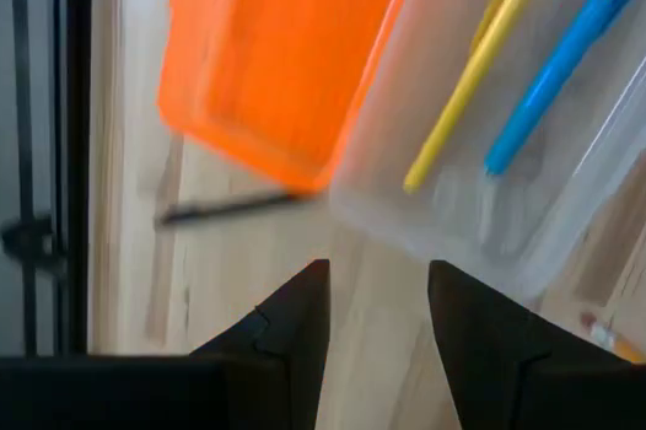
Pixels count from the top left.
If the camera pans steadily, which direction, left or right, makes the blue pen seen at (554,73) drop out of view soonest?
Left

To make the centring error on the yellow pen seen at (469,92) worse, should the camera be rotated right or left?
Left

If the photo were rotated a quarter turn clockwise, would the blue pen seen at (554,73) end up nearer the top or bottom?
Bottom

